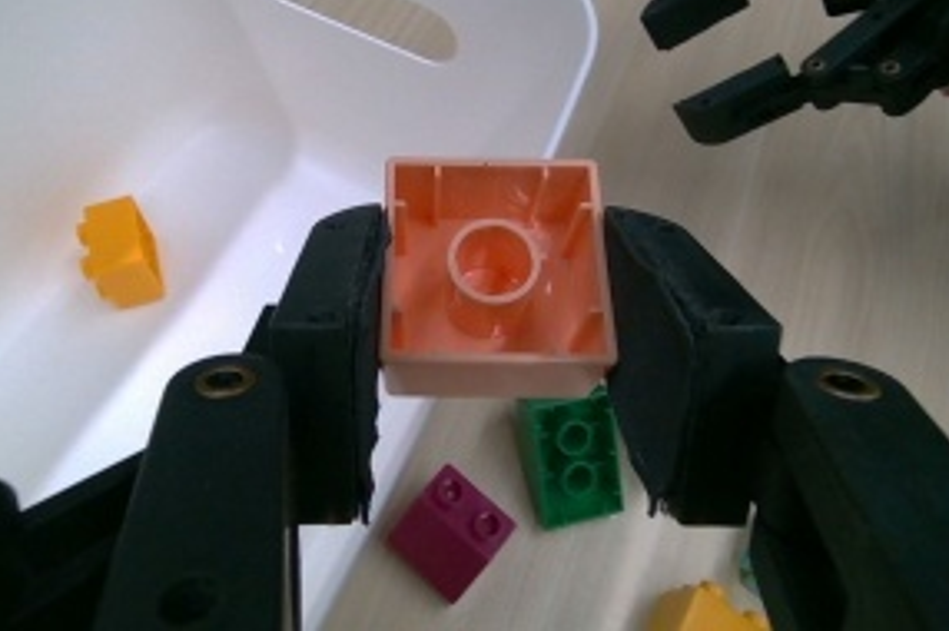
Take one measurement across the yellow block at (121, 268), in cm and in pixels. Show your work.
Physical size ≈ 4.4 cm
Endpoints: (107, 199), (129, 307)
Size in pixels = sqrt((129 - 107)^2 + (307 - 199)^2) = 110 px
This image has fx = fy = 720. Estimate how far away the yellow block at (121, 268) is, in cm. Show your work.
Distance from the camera = focal length * physical size / size in pixels = 720 * 4.4 / 110 = 28.8 cm
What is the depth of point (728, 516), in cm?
7.9
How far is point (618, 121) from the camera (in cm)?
37.6
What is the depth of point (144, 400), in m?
0.277
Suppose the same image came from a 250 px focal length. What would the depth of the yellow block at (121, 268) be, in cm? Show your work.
Distance from the camera = focal length * physical size / size in pixels = 250 * 4.4 / 110 = 10.0 cm
